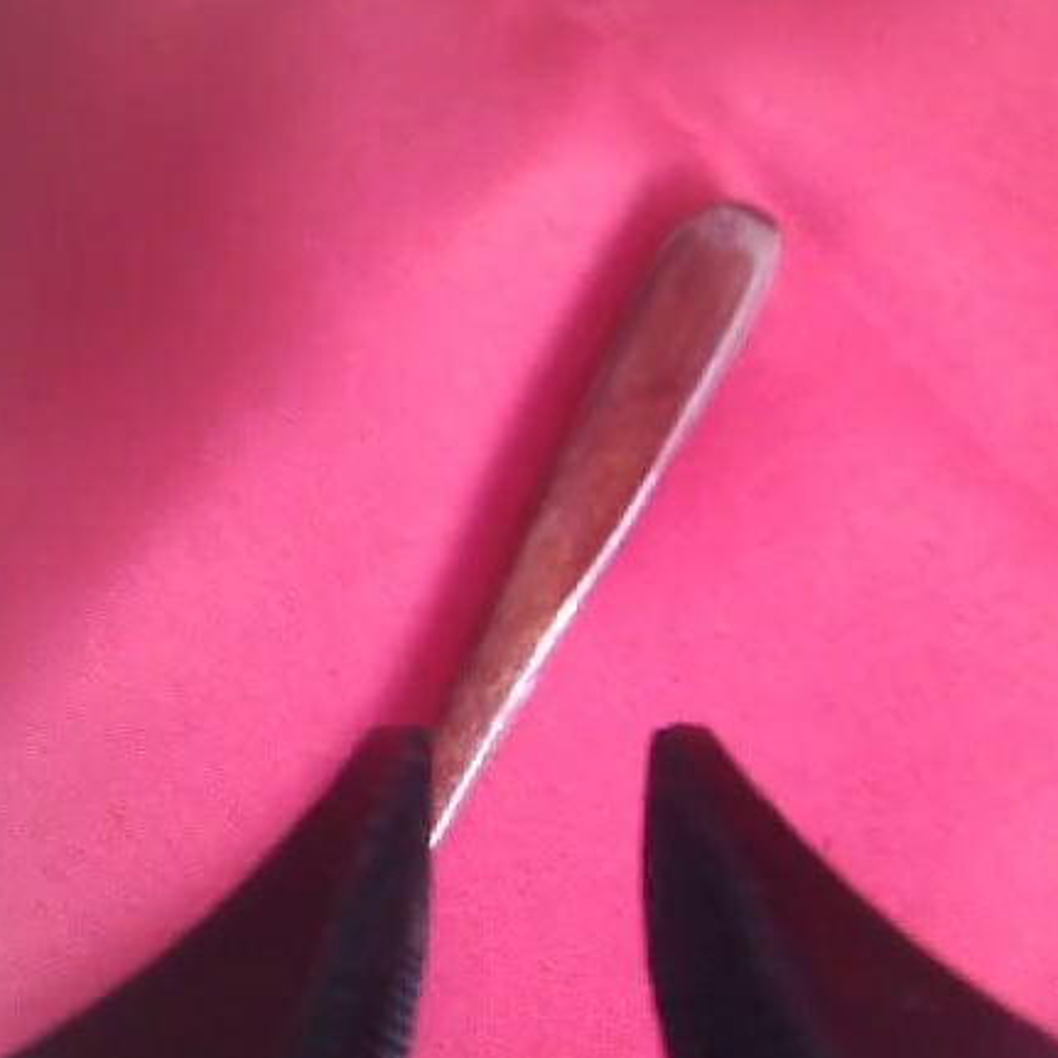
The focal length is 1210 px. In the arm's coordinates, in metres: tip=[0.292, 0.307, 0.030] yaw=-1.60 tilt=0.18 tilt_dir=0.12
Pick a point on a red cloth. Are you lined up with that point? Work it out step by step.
Red cloth: pixel (202, 266)
Where the gripper would land: (548, 677)
Offset right in the image ≈ -0.046 m
Offset up in the image ≈ 0.053 m
Image right, in the arm's axes = (cos(yaw), sin(yaw)) = (cos(-1.60), sin(-1.60)) = (-0.029, -1.000)
Image up, in the arm's axes = (-sin(yaw), cos(yaw)) = (1.000, -0.029)
Move = offset right * image right + offset up * image up = -0.046 * (-0.029, -1.000) + 0.053 * (1.000, -0.029) = (0.054, 0.044) m
Goal = tip + move = (0.292, 0.307) + (0.054, 0.044) = (0.346, 0.351) m
Distance to move = sqrt(0.054^2 + 0.044^2) = 0.070 m
Lined up (within 0.02 m)? 0.070 >= 0.02, so no
